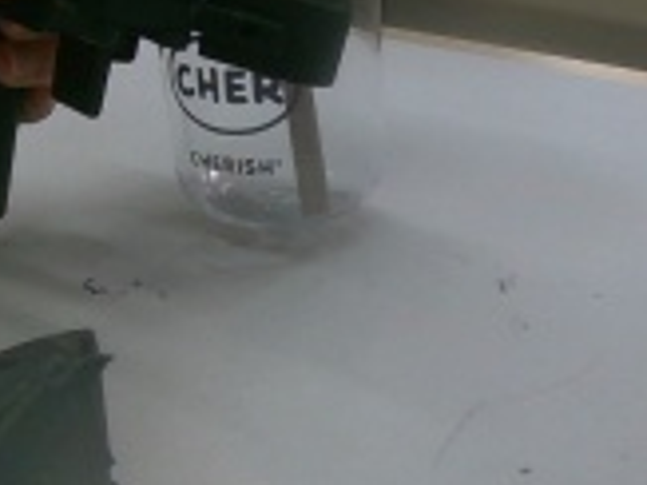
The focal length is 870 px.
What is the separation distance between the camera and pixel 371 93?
0.936 feet

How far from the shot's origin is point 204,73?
272 millimetres

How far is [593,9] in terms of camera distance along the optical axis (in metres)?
1.54

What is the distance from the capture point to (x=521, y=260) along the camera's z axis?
0.29 m

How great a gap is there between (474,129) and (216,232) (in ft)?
0.47

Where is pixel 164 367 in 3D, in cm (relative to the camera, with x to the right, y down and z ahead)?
(-4.4, 3.5, 24.5)

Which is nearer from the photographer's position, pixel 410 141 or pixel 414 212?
pixel 414 212

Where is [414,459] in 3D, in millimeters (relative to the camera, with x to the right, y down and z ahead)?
(22, 52, 203)

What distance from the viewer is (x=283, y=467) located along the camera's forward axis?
0.20m

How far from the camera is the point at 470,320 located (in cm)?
25.6

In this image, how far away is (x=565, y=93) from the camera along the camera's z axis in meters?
0.44

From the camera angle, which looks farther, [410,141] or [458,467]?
[410,141]

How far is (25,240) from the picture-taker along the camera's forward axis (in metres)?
0.33

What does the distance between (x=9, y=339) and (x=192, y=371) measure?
0.06m

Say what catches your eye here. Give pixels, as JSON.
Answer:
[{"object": "clear jar", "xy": [267, 133]}]

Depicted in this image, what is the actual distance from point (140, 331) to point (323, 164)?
0.08m

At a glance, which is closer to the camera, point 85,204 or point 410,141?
point 85,204

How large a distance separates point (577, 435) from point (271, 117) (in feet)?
0.44
